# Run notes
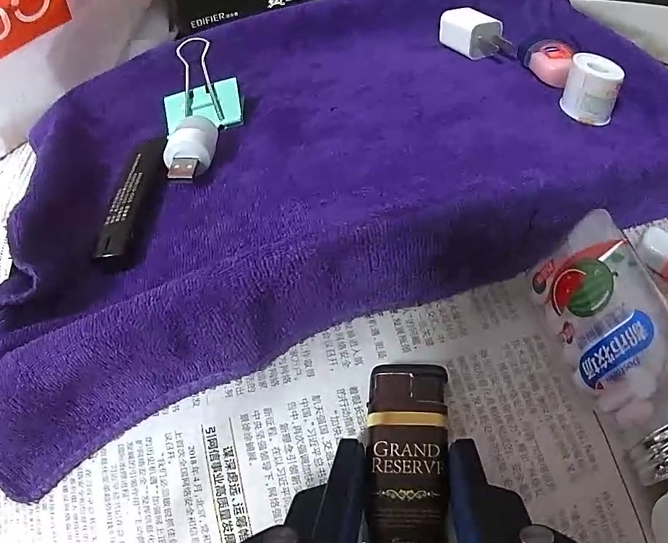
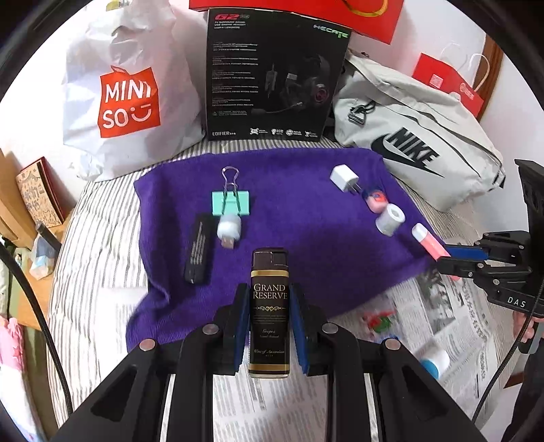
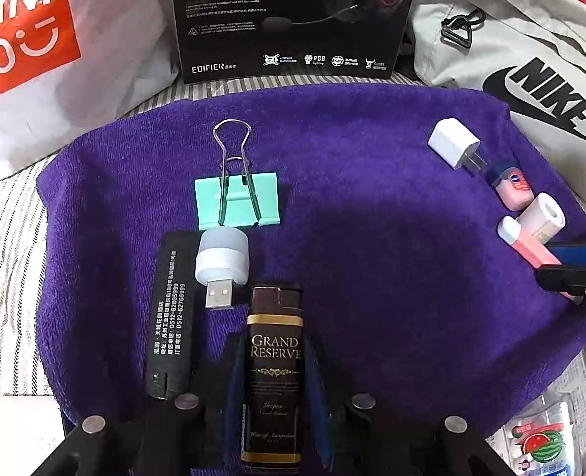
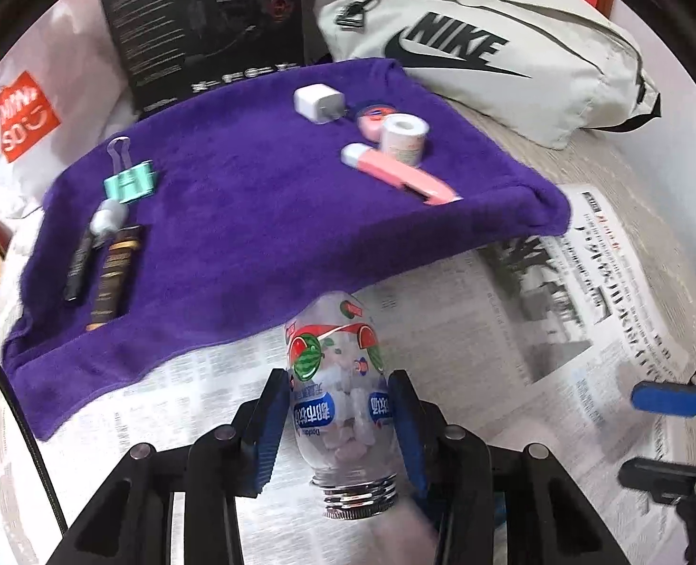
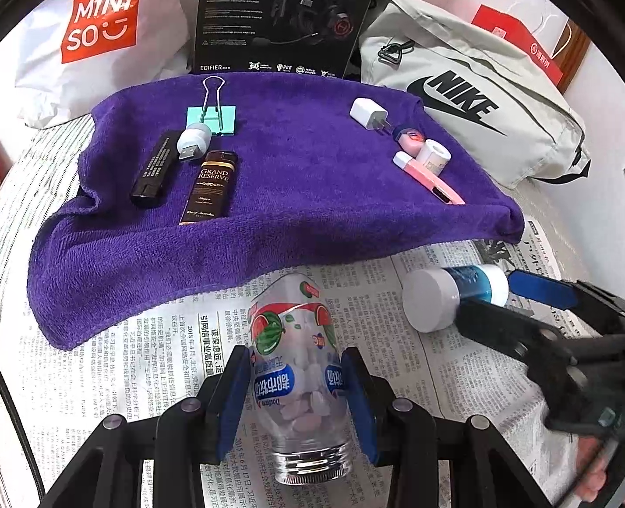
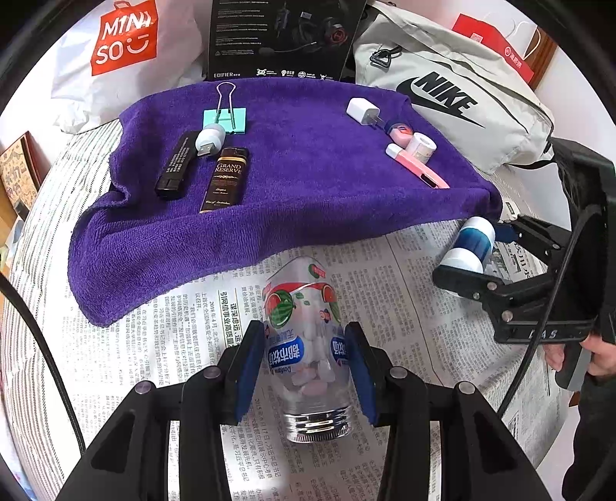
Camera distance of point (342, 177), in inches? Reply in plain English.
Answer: From where the picture was taken, point (342, 177) is about 7.3 inches away.
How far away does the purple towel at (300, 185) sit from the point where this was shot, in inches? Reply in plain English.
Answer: The purple towel at (300, 185) appears at a camera distance of 6.8 inches.
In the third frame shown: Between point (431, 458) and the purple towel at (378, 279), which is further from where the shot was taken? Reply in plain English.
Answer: Of the purple towel at (378, 279) and point (431, 458), the one farther from the camera is the purple towel at (378, 279).
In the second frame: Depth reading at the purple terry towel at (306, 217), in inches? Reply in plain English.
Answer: The purple terry towel at (306, 217) has a depth from the camera of 9.6 inches.
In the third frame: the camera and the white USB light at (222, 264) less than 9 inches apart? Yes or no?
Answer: yes
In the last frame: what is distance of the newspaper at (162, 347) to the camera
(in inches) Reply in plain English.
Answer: The camera sees the newspaper at (162, 347) at a depth of 4.3 inches.
